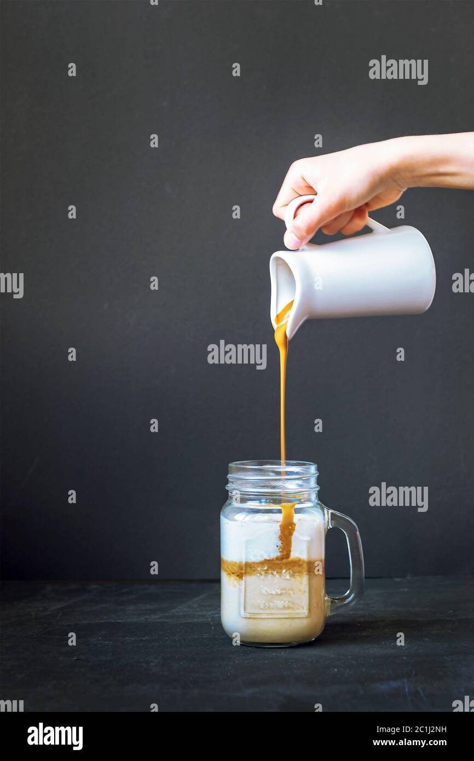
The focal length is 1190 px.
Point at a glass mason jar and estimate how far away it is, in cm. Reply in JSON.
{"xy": [278, 554], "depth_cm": 84.1}
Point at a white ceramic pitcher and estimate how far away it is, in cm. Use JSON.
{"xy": [352, 275], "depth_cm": 85.8}
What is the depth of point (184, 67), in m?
1.08
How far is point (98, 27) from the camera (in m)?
1.09
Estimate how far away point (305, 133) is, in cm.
108.5
